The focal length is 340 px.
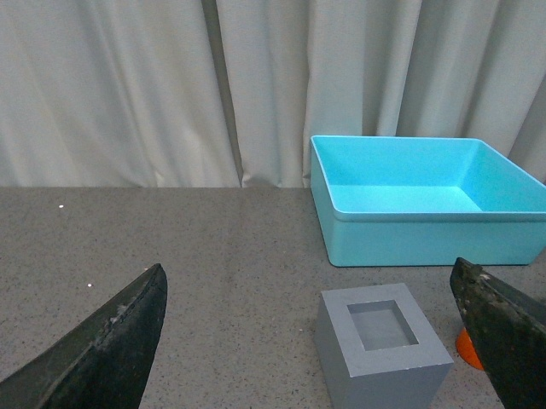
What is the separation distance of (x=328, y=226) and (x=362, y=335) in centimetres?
18.1

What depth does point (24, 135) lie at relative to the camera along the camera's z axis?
0.584 meters

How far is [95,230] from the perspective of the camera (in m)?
0.536

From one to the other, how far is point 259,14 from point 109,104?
28.6 centimetres

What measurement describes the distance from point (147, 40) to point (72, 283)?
366 mm

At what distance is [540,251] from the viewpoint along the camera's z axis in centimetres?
47.1

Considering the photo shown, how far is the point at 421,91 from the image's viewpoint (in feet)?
1.975

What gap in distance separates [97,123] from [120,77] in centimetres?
8.9

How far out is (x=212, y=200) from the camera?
24.46 inches

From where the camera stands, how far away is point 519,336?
0.075m

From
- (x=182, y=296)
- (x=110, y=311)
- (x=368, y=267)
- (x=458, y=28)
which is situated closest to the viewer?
(x=110, y=311)

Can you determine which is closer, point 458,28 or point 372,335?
point 372,335

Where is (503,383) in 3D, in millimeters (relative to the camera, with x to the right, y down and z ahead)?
(55, 42, 81)

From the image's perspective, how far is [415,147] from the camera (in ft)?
2.062

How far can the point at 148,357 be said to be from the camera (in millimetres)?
86

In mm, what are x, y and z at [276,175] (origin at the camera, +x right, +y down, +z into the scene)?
(8, -66, 648)

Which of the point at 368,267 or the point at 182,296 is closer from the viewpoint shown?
the point at 182,296
